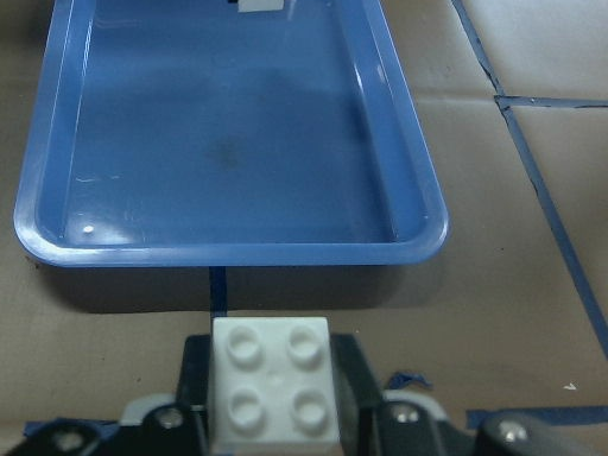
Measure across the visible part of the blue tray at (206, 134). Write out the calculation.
Real span ~ 26.3 cm
Edge pixels: (37, 98), (409, 96)
Span in pixels = sqrt((409 - 37)**2 + (98 - 96)**2) = 372 px
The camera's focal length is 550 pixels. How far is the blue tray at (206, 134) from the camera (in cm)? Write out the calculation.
Depth = focal length * real span / span in pixels = 550 * 26.3 / 372 = 38.9 cm
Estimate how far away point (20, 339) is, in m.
0.309
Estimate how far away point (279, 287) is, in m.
0.340
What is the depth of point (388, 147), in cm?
39.5
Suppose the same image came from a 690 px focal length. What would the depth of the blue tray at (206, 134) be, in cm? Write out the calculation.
Depth = focal length * real span / span in pixels = 690 * 26.3 / 372 = 48.8 cm
